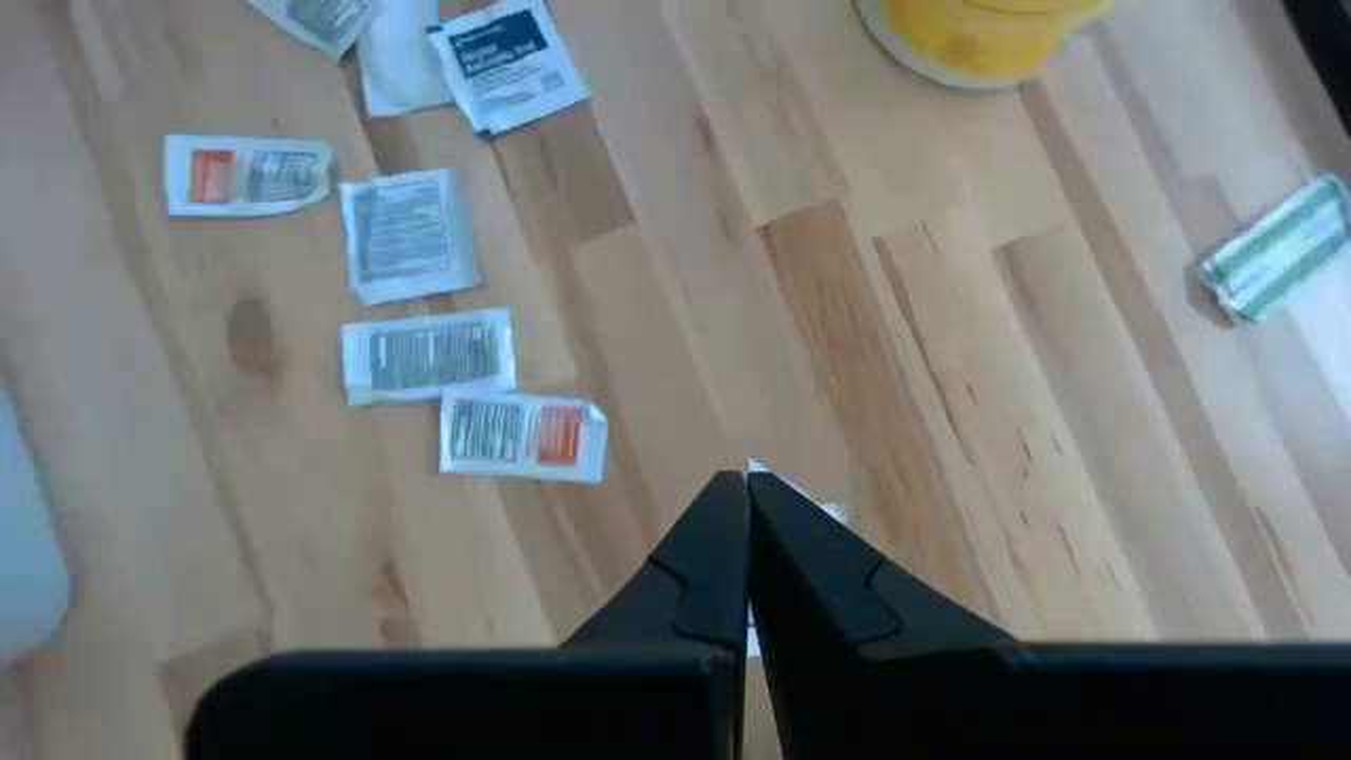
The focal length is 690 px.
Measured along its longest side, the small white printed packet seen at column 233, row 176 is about 6 cm.
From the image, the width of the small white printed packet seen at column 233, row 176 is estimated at 3 cm.
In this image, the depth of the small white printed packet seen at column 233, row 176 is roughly 26 cm.
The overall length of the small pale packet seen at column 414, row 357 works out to 6 cm.
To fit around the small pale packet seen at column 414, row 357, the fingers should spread 3 cm.
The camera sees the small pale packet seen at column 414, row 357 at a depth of 26 cm.
